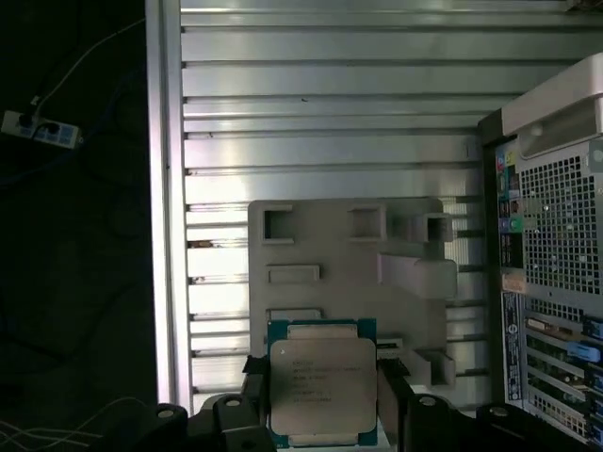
the open computer case located at column 555, row 283 distance from viewpoint (cm): 33
pixel column 304, row 423 distance from viewpoint (cm): 14
the cpu located at column 322, row 381 distance from viewpoint (cm): 14
the slatted metal desk located at column 330, row 95 distance from viewpoint (cm): 42
the grey holder plate located at column 330, row 254 distance from viewpoint (cm): 41
